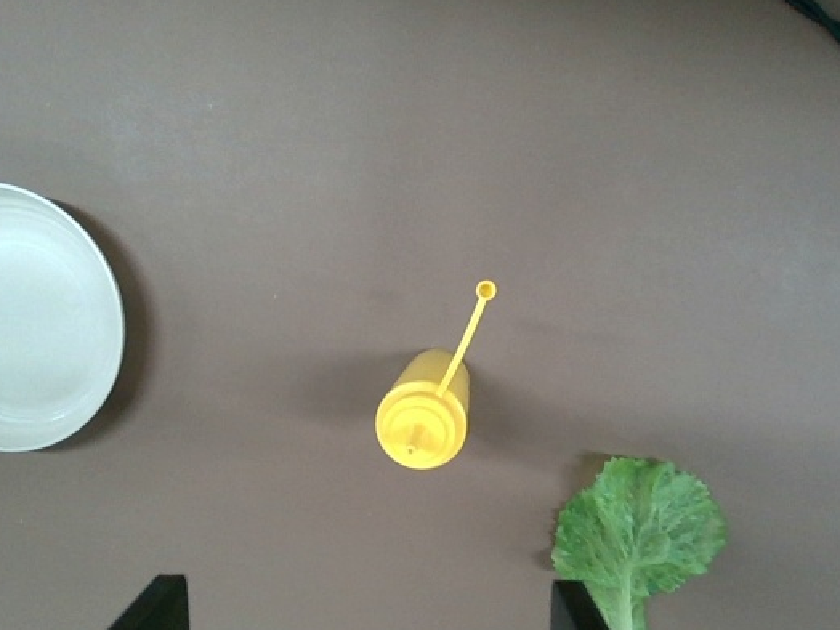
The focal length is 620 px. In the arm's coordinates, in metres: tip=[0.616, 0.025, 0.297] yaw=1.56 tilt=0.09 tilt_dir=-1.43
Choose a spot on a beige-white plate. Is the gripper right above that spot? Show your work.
Beige-white plate: at (4, 316)
Spot straight below the gripper: (417, 450)
Offset right in the picture ≈ -0.330 m
Offset up in the picture ≈ 0.060 m
Picture right, in the arm's axes = (cos(yaw), sin(yaw)) = (cos(1.56), sin(1.56)) = (0.011, 1.000)
Picture up, in the arm's axes = (-sin(yaw), cos(yaw)) = (-1.000, 0.011)
Move = offset right × picture right + offset up × picture up = -0.330 × (0.011, 1.000) + 0.060 × (-1.000, 0.011) = (-0.064, -0.329) m
Target = tip + move = (0.616, 0.025) + (-0.064, -0.329) = (0.552, -0.304) m
Distance to move = √((-0.064)² + (-0.329)²) = 0.335 m
Lined up (within 0.02 m)? 0.335 ≥ 0.02, so no
